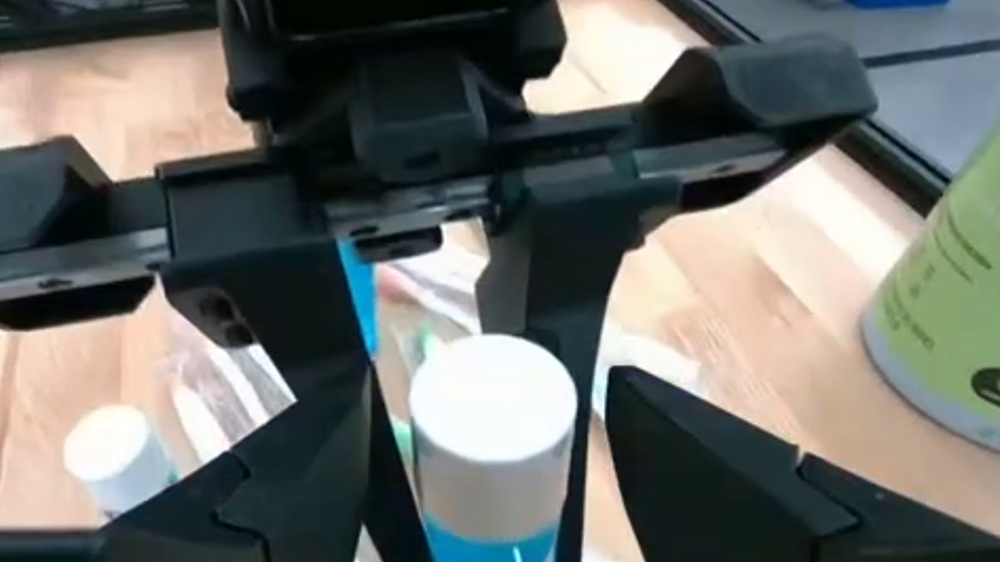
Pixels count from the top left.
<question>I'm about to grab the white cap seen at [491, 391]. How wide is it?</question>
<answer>~0.02 metres</answer>
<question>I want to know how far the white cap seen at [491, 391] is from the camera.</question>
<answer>~0.10 metres</answer>
